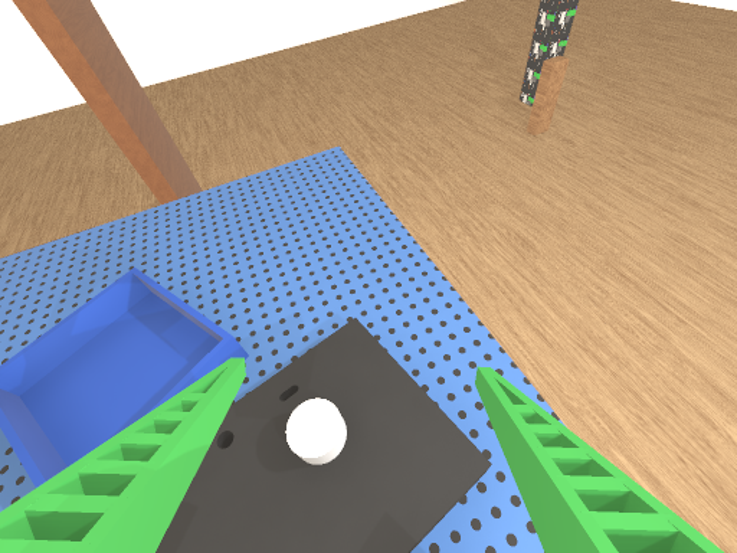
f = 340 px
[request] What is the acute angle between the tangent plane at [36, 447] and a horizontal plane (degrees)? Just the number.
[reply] 90
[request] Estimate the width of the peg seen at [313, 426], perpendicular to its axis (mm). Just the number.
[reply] 35
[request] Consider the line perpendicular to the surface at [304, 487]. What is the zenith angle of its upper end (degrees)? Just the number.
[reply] 0
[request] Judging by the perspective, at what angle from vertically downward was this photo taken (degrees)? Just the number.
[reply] 41
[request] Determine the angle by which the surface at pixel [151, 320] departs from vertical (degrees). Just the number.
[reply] 90
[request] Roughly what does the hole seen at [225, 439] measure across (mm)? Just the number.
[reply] 11
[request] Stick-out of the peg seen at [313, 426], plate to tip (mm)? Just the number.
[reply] 18
